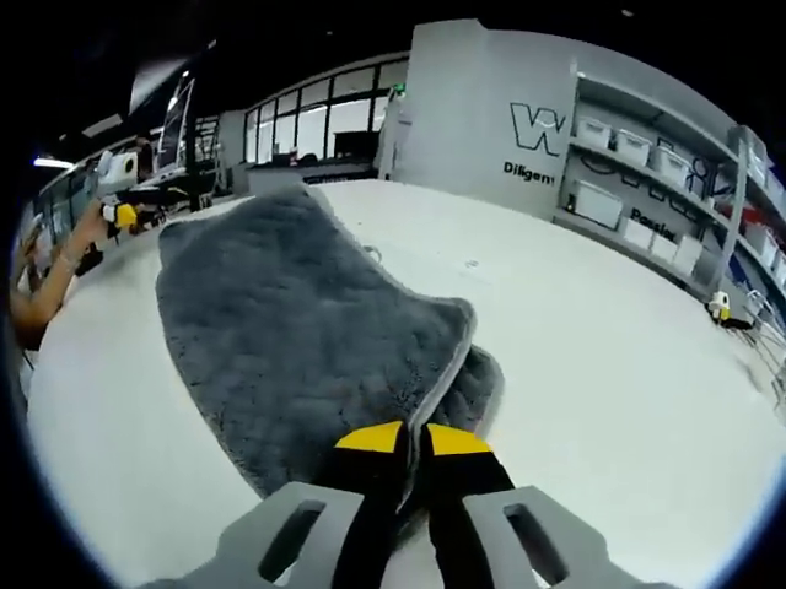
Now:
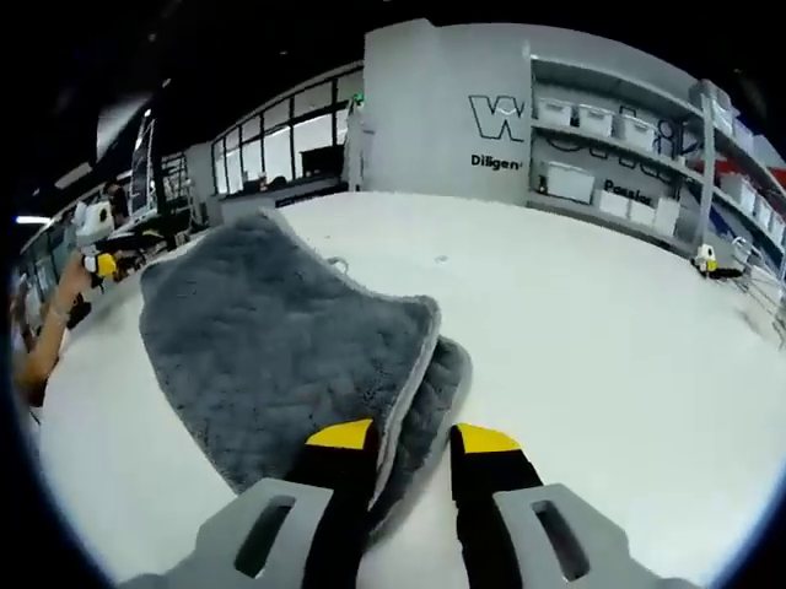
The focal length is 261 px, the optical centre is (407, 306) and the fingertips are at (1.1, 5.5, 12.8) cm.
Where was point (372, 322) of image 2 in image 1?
[407, 320]
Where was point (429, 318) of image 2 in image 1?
[463, 322]
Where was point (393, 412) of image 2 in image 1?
[416, 414]
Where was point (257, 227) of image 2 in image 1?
[297, 204]
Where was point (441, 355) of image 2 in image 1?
[473, 365]
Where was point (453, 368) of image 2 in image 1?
[484, 379]
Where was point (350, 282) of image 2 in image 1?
[387, 276]
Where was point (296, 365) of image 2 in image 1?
[328, 356]
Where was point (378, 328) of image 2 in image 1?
[413, 327]
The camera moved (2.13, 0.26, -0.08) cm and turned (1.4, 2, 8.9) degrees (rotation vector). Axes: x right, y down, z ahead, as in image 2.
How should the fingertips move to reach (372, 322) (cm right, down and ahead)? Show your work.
Match in image 1: (407, 320)
Lens distortion: small
Without the rotation = (407, 320) rotated by (-1.4, -2, -8.9) degrees = (401, 327)
Parallax in x = 401 - 372 = 29 px
Pixels from centre = 401 - 407 = -6 px
Depth = (focal length * move right - pixels from centre * move ahead) / parallax = (261 * 2.13 - (-6) * (-0.08)) / 29 = (555.93 - 0.48) / 29 = 555.45 / 29 = 19.2 cm
Right of the camera = (x - centre x) * depth / focal length = (372 - 407) * 19.2 / 261 = -2.6 cm
Down from the camera = (y - centre y) * depth / focal length = (322 - 306) * 19.2 / 261 = 1.2 cm
From the fingertips = (right, down, depth) - fingertips = (-2.6, 1.2, 19.2) - (1.1, 5.5, 12.8) = (-3.7, -4.3, 6.4) cm
Would the fingertips close on that exact spot? no
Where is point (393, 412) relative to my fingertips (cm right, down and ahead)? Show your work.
Match in image 1: (416, 414)
Lens distortion: too large to triangulate
Estimated depth ~ 11.9 cm
Right of the camera ~ -0.7 cm
Down from the camera ~ 5.2 cm
From the fingertips = (right, down, depth) - fingertips = (-0.7, 5.2, 11.9) - (1.1, 5.5, 12.8) = (-1.8, -0.3, -0.9) cm
Would the fingertips close on that exact spot? yes
